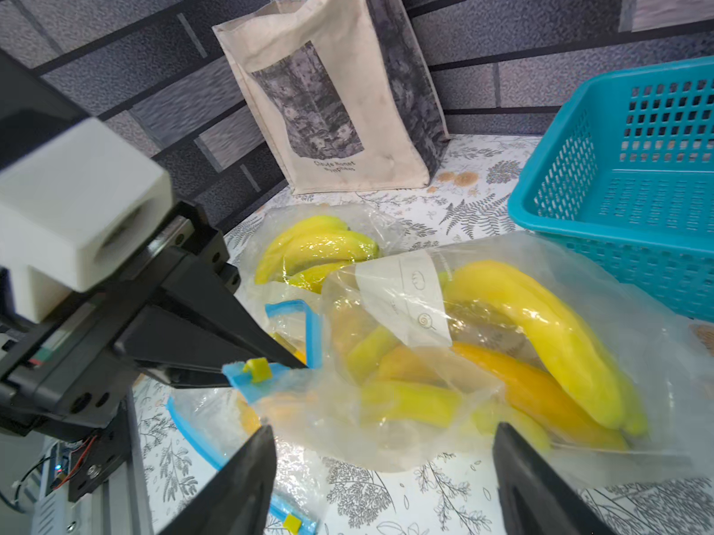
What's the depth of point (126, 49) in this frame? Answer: approximately 60.0 centimeters
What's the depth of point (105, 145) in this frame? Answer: approximately 8.1 centimeters
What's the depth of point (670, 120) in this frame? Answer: approximately 31.4 centimeters
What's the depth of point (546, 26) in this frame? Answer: approximately 43.4 centimeters
